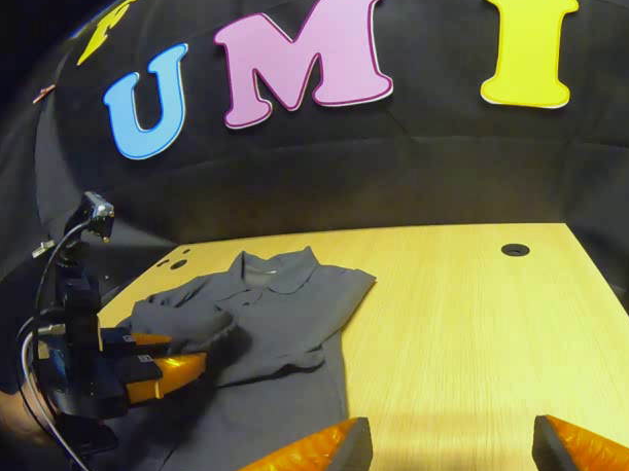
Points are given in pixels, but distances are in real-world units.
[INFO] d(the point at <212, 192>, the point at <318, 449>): 78.7 centimetres.
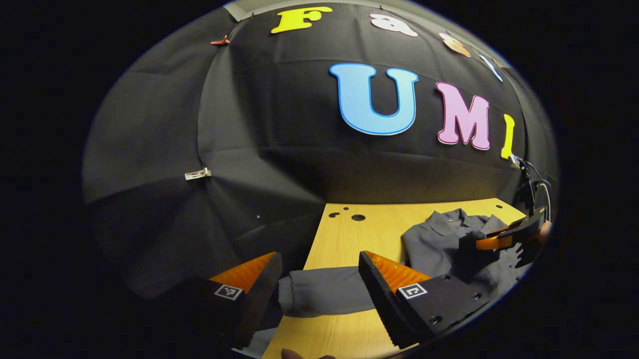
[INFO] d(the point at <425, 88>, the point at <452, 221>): 58.7 centimetres.
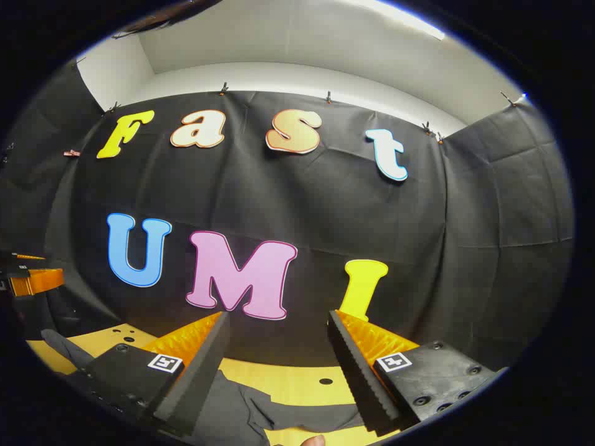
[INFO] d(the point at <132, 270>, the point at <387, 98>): 128.5 centimetres.
